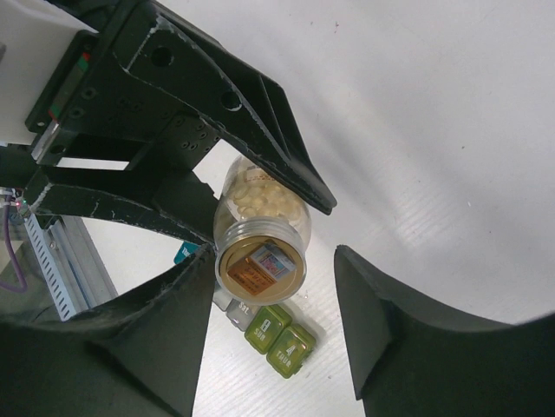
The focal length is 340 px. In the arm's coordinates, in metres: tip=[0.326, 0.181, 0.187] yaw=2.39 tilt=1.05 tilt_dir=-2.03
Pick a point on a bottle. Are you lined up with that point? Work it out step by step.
Bottle: at (263, 226)
Spot straight below the gripper: (363, 248)
Offset right in the image ~ -0.001 m
Offset up in the image ~ 0.010 m
Image right, in the arm's axes = (cos(yaw), sin(yaw)) = (cos(2.39), sin(2.39)) = (-0.731, 0.683)
Image up, in the arm's axes = (-sin(yaw), cos(yaw)) = (-0.683, -0.731)
Move = offset right * image right + offset up * image up = -0.001 * (-0.731, 0.683) + 0.010 * (-0.683, -0.731) = (-0.006, -0.008) m
New position = tip + move = (0.326, 0.181) + (-0.006, -0.008) = (0.320, 0.173) m
Length of the move = sqrt((-0.006)**2 + (-0.008)**2) = 0.010 m
Lined up (within 0.02 m)? 0.010 < 0.02, so yes
